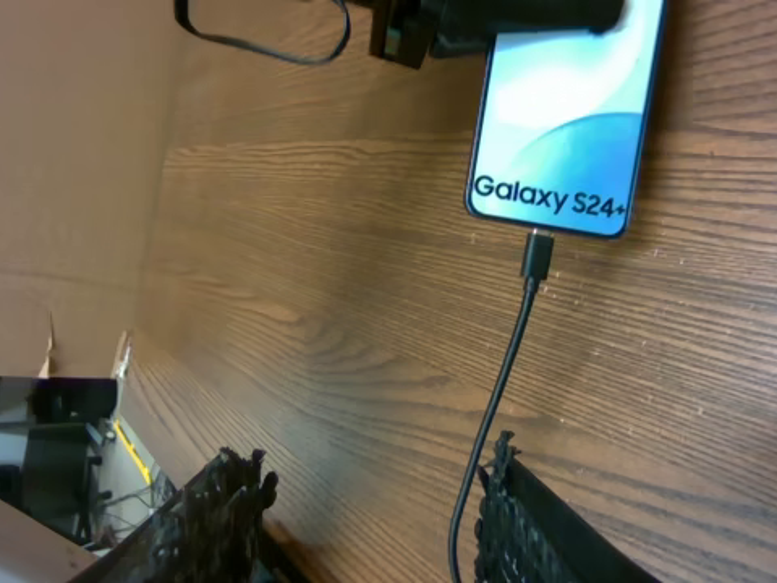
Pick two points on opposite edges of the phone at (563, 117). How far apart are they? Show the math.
Real size ≈ 9.2 cm
Opposite edges: (544, 229), (578, 31)
Size in the image = √((578 − 544)² + (229 − 31)²) = 201 px
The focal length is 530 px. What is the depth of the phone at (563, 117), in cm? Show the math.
Distance = focal length × real size / size in the image = 530 × 9.2 / 201 = 24.3 cm
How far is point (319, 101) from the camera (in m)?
0.510
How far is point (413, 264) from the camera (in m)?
0.387
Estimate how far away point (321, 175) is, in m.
0.491
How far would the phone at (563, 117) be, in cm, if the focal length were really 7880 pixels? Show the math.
Distance = focal length × real size / size in the image = 7880 × 9.2 / 201 = 360.7 cm
